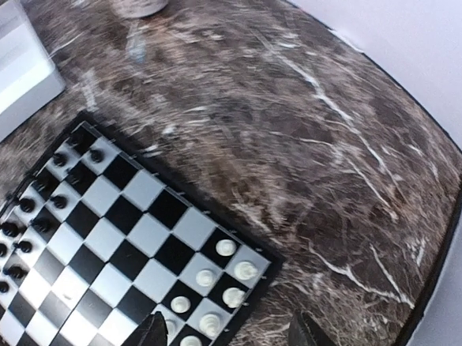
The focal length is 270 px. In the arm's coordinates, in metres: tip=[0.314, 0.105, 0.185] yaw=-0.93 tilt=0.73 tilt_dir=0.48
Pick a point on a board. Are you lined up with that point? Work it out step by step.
Board: at (99, 244)
Spot straight below the gripper: (205, 290)
Offset right in the image ≈ -0.105 m
Offset up in the image ≈ 0.041 m
Image right, in the arm's axes = (cos(yaw), sin(yaw)) = (cos(-0.93), sin(-0.93)) = (0.598, -0.802)
Image up, in the arm's axes = (-sin(yaw), cos(yaw)) = (0.802, 0.598)
Move = offset right · image right + offset up · image up = -0.105 · (0.598, -0.802) + 0.041 · (0.802, 0.598) = (-0.030, 0.109) m
New position = tip + move = (0.314, 0.105) + (-0.030, 0.109) = (0.284, 0.214) m
Distance to move = √((-0.030)² + 0.109²) = 0.113 m
Lined up (within 0.02 m)? 0.113 ≥ 0.02, so no
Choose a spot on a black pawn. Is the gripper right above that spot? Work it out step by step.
Black pawn: at (58, 201)
Spot straight below the gripper: (205, 290)
Offset right in the image ≈ -0.156 m
Offset up in the image ≈ 0.082 m
Image right, in the arm's axes = (cos(yaw), sin(yaw)) = (cos(-0.93), sin(-0.93)) = (0.598, -0.802)
Image up, in the arm's axes = (-sin(yaw), cos(yaw)) = (0.802, 0.598)
Move = offset right · image right + offset up · image up = -0.156 · (0.598, -0.802) + 0.082 · (0.802, 0.598) = (-0.028, 0.174) m
New position = tip + move = (0.314, 0.105) + (-0.028, 0.174) = (0.286, 0.279) m
Distance to move = √((-0.028)² + 0.174²) = 0.176 m
Lined up (within 0.02 m)? 0.176 ≥ 0.02, so no
